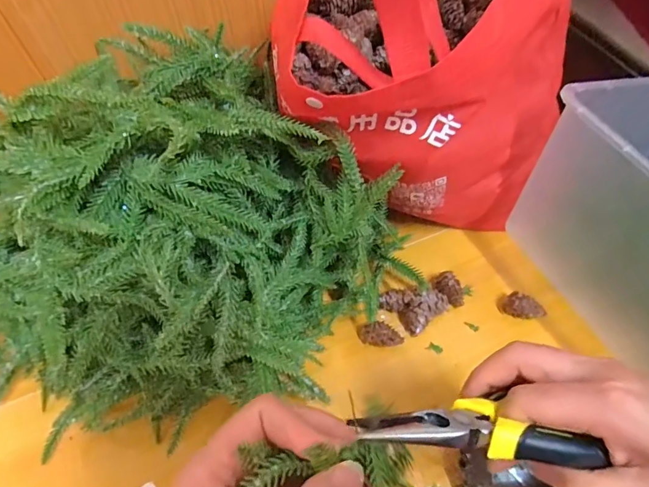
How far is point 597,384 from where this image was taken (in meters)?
0.20

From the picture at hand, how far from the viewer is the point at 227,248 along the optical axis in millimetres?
299

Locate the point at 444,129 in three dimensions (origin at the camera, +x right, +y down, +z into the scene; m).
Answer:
(0.089, -0.085, 0.331)

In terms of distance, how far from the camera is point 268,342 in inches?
12.70

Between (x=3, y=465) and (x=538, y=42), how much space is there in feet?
1.79

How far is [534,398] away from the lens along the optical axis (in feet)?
0.70

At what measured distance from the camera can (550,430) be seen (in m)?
0.21

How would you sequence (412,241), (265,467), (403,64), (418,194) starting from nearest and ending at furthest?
(265,467)
(403,64)
(418,194)
(412,241)

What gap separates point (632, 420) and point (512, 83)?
0.849 feet

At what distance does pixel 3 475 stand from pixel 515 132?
1.653 feet

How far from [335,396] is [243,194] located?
0.19 m

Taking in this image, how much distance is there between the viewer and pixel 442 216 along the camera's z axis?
0.44 m

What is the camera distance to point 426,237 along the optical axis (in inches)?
18.50

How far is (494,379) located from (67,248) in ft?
0.88

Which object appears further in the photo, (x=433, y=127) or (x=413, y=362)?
(x=413, y=362)

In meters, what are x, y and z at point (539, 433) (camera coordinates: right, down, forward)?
(0.101, 0.089, 0.206)

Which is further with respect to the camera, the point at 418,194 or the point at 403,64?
the point at 418,194

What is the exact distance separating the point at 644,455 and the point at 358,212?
0.22 meters

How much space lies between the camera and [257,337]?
12.67 inches

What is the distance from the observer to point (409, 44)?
0.25 m

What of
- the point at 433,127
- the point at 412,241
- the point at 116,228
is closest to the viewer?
the point at 116,228

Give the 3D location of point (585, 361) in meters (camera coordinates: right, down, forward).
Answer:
(0.133, 0.060, 0.223)

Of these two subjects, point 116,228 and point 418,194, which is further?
point 418,194
